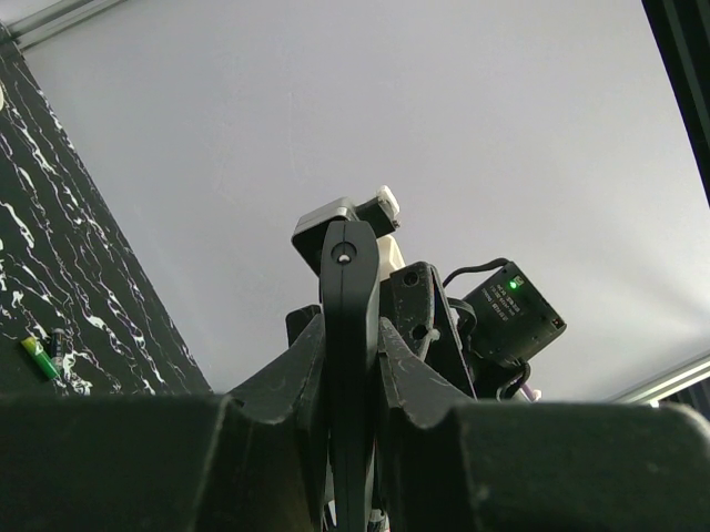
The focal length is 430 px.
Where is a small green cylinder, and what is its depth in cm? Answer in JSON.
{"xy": [30, 344], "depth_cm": 38.6}
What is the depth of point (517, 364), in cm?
30.4
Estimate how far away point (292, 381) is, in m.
0.090
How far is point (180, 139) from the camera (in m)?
0.721
